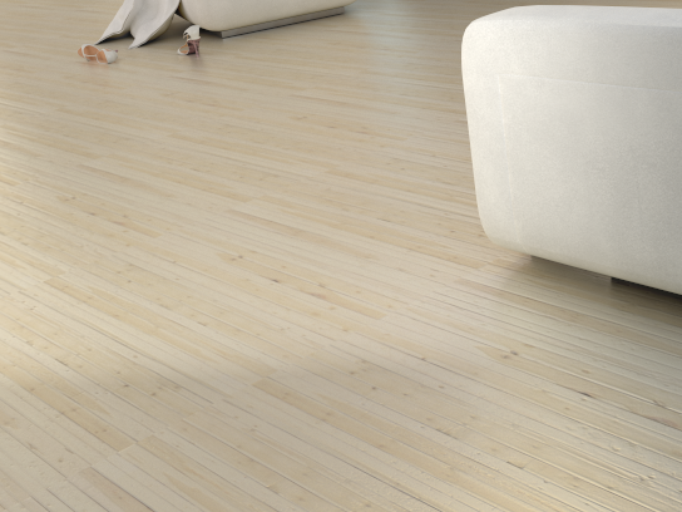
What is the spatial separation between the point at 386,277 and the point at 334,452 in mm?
702

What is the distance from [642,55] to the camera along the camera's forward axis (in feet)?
6.17

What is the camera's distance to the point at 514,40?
209cm

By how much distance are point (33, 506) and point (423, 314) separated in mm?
847

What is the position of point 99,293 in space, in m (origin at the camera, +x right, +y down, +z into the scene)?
(-0.57, 0.09, 2.65)

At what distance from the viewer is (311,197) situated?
3071 millimetres

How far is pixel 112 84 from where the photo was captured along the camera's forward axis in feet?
16.2

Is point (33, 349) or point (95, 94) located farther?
point (95, 94)

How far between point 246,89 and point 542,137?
97.6 inches

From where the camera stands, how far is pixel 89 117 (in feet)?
14.4

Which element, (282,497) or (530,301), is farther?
(530,301)

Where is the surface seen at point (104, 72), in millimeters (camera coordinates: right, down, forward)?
(-1107, -862, 5237)

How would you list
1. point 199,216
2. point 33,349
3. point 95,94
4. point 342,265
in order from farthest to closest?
point 95,94
point 199,216
point 342,265
point 33,349

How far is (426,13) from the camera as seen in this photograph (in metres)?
5.45

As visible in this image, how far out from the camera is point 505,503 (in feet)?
5.36

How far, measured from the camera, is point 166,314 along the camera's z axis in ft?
8.12

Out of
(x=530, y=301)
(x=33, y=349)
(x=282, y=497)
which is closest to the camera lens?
(x=282, y=497)

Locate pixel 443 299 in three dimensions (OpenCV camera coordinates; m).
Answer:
(0.21, 0.09, 2.32)

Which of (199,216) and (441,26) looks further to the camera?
(441,26)

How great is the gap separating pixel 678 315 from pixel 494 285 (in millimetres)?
409

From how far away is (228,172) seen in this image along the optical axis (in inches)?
134

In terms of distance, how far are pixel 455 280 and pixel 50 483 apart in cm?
95

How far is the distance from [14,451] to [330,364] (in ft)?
1.93
